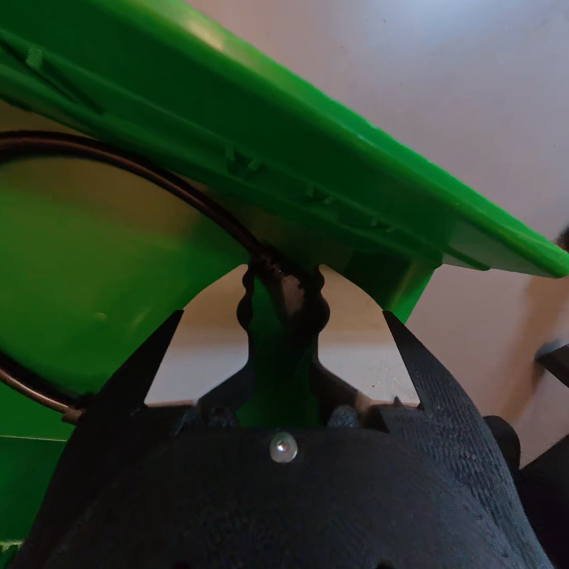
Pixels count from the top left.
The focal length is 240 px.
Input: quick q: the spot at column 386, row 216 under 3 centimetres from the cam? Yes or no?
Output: No
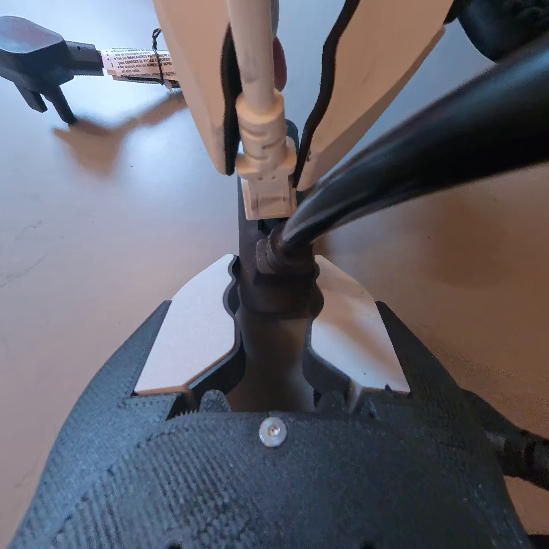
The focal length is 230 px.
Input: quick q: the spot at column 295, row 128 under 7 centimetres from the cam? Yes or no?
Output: No
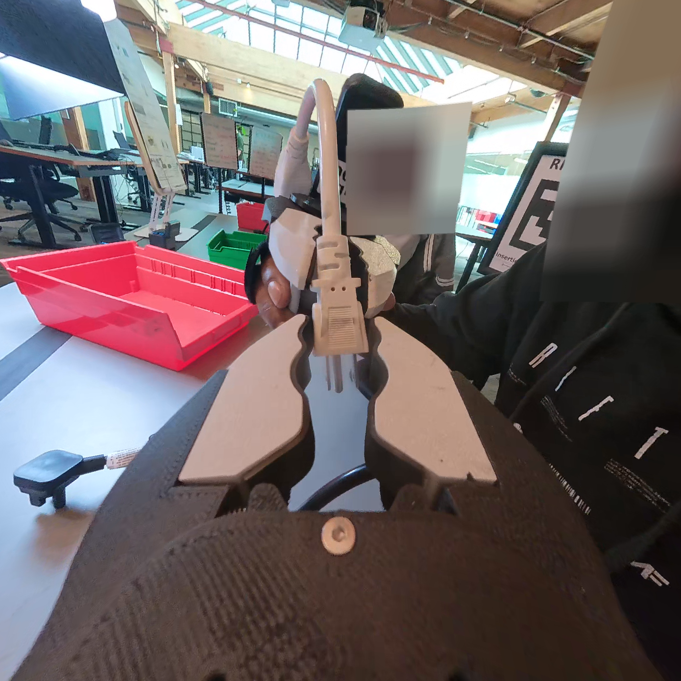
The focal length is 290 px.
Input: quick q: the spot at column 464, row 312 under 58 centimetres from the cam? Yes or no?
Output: Yes
